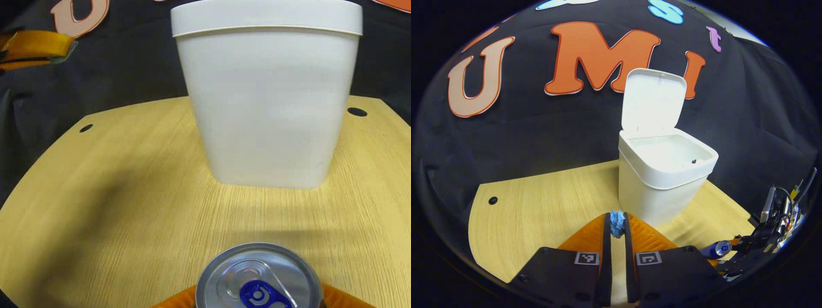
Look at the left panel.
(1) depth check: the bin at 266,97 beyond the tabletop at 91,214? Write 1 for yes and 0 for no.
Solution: 0
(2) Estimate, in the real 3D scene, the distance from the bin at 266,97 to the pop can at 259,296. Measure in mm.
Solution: Around 203 mm.
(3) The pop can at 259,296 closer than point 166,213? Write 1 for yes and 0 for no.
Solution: 1
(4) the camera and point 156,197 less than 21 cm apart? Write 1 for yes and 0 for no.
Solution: 0
